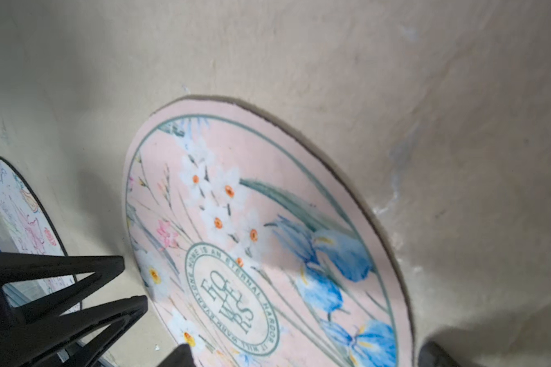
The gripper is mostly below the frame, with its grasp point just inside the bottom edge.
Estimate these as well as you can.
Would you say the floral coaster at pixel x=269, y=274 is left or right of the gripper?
left
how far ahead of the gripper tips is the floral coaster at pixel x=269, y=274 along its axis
0.036 m
